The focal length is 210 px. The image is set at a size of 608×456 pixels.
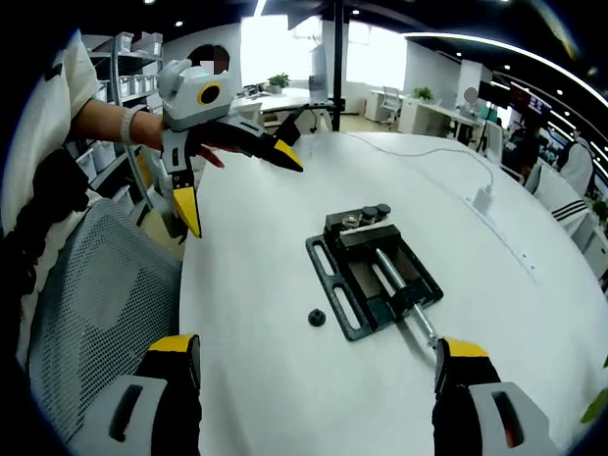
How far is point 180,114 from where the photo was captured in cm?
16.3

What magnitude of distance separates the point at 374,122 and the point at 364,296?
15.337 feet

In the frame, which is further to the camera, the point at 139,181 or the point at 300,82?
the point at 300,82

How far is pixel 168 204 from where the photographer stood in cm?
77.2

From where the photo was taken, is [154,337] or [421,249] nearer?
[154,337]

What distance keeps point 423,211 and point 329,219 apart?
0.695 ft

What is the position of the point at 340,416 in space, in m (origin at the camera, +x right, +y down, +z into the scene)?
(0.031, 0.167, 0.126)

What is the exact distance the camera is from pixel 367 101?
12.706 ft

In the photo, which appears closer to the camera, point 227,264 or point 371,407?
point 371,407

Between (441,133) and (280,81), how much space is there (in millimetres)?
3053

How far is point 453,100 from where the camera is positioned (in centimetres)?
331.3

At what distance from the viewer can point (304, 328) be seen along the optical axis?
0.651 feet

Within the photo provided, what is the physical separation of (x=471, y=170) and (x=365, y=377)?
2.430ft

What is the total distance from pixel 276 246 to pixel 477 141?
4335 mm

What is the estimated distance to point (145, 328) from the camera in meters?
0.18

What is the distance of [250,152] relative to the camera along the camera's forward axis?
0.825ft

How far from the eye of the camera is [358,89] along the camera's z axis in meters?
3.72

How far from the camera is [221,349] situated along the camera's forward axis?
17.8cm

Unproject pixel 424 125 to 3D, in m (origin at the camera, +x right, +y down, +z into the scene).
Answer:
(2.131, -1.913, 2.975)

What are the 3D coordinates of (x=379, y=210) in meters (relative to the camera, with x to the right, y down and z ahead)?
(0.092, -0.022, 0.243)

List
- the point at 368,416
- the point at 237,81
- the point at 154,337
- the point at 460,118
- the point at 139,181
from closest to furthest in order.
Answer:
the point at 368,416 < the point at 154,337 < the point at 139,181 < the point at 460,118 < the point at 237,81

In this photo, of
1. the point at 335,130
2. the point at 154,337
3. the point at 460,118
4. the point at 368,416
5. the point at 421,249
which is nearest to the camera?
the point at 368,416

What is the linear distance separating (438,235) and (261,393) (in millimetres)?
338
